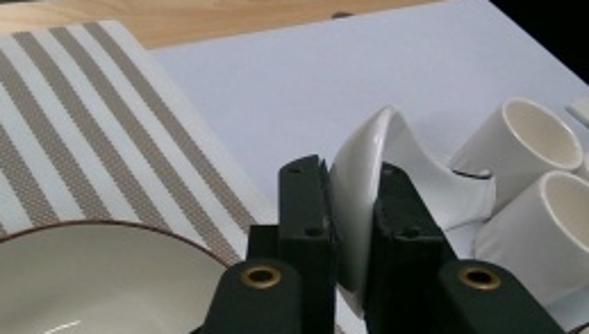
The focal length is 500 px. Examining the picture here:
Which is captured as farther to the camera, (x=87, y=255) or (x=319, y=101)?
(x=319, y=101)

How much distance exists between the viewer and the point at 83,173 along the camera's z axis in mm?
256

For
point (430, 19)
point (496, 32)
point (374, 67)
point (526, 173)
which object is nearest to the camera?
point (526, 173)

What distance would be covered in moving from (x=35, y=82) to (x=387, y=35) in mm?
316

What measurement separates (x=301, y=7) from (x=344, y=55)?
0.099 meters

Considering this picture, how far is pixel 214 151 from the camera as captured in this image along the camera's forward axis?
300 millimetres

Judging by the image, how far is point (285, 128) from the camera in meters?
0.337

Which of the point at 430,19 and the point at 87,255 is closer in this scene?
the point at 87,255

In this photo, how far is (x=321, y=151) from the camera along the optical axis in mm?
337

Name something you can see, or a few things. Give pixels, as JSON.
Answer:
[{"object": "white ceramic spoon", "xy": [360, 182]}]

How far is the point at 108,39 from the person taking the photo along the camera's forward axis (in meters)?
0.330

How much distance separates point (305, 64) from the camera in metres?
0.394

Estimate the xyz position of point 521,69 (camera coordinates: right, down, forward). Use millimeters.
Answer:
(250, -108, 542)

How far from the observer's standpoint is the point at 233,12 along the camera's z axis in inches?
17.41

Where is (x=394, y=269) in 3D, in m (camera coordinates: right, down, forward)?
(0.015, 0.016, 0.076)

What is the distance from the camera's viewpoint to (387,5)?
56.9 centimetres

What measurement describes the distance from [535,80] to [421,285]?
531 mm

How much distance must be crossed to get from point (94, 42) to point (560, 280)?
0.323m
